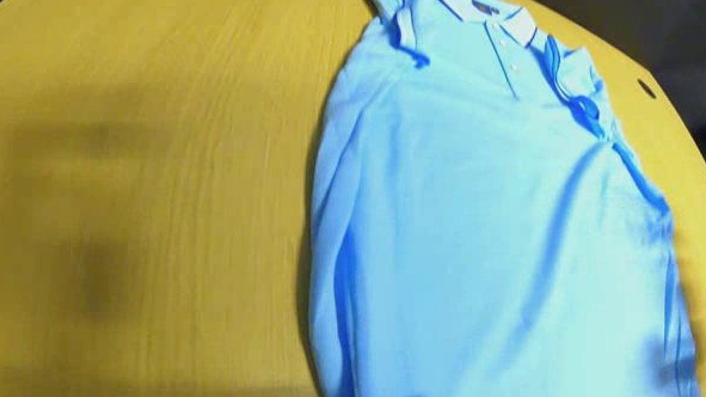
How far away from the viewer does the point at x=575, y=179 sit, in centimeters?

28 centimeters

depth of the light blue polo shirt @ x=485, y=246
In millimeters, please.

210 millimeters

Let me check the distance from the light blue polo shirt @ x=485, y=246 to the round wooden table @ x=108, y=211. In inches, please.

8 inches

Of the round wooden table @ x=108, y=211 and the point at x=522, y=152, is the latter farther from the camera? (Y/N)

Y

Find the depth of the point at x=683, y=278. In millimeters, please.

304 millimeters

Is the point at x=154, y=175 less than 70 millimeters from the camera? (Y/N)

N

